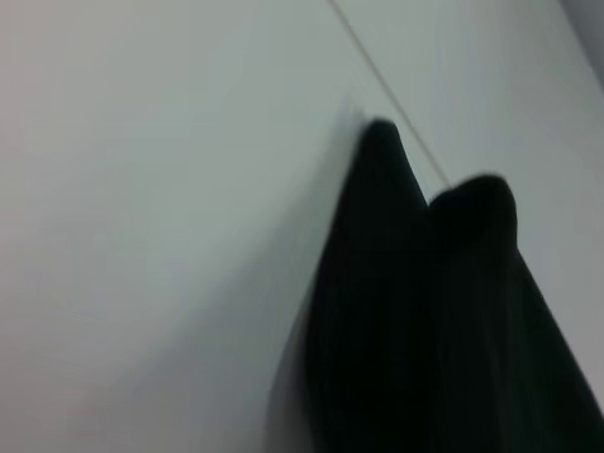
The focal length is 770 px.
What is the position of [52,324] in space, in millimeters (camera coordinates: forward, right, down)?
(156, -51, 20)

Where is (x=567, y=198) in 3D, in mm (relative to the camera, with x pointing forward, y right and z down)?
(603, 202, -22)

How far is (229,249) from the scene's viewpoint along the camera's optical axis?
21.6cm

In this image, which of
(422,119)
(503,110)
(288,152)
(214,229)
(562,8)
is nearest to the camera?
(214,229)

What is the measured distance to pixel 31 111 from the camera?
0.168 metres

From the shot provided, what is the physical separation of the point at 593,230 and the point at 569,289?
5.67 inches

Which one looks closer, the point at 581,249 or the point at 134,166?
the point at 134,166

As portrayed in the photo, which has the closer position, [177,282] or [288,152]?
[177,282]

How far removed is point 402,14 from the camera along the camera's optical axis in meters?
0.408

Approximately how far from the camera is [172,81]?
0.713ft

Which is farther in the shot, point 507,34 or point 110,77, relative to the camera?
point 507,34

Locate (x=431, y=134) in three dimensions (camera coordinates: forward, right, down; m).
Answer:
(0.388, 0.064, -0.046)

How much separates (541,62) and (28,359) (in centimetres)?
62.6

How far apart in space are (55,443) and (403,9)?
32.4cm

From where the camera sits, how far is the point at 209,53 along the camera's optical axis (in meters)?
0.238

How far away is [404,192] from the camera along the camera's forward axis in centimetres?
31.0

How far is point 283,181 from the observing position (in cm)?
25.2

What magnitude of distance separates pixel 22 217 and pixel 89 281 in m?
0.021

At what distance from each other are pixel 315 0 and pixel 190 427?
0.202m

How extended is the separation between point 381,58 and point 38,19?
211 millimetres

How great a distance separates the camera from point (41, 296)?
0.156 metres

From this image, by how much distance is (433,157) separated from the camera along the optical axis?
0.379 m

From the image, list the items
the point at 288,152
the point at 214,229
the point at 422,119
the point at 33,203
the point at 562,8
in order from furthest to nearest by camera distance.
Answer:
1. the point at 562,8
2. the point at 422,119
3. the point at 288,152
4. the point at 214,229
5. the point at 33,203
